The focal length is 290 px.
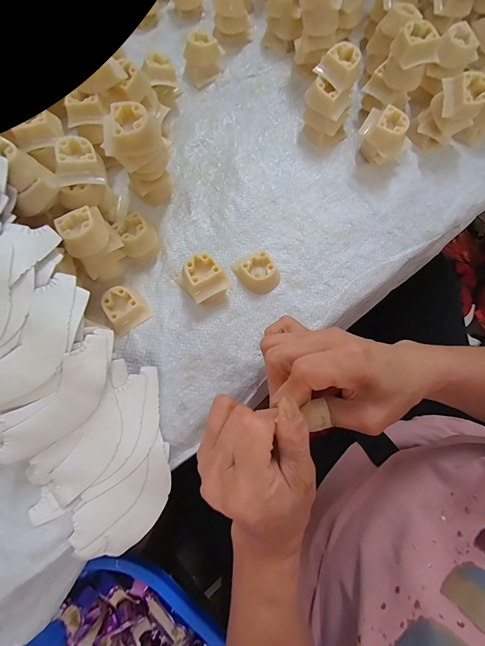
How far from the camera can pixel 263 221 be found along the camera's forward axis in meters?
0.311

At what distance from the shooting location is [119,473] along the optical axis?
0.782 feet

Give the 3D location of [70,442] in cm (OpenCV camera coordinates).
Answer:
(-14.0, 9.7, 23.2)

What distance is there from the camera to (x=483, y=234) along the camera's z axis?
1030 millimetres

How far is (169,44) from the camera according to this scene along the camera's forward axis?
377 mm

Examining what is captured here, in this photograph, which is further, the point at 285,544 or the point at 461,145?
the point at 461,145

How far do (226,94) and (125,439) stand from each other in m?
0.408

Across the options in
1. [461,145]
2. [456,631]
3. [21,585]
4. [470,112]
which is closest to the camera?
[456,631]

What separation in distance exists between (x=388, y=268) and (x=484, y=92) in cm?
18.8

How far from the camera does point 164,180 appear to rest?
0.302 meters

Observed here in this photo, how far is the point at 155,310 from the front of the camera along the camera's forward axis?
28.5cm

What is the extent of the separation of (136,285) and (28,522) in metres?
0.220

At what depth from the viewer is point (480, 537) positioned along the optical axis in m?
0.188

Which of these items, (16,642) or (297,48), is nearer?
(16,642)

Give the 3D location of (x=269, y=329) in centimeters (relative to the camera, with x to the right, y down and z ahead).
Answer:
(2.3, 0.6, 23.9)

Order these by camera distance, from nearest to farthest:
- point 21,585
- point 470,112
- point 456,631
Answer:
point 456,631
point 21,585
point 470,112

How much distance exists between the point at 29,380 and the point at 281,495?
7.56 inches

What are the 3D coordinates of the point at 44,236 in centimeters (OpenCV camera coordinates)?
(-14.8, -6.5, 21.3)

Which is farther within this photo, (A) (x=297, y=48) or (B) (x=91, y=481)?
(A) (x=297, y=48)

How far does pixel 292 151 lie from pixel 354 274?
0.166 m

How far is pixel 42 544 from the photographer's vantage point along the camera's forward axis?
9.02 inches

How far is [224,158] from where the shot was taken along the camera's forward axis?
1.086 ft

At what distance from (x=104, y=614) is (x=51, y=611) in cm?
14.0
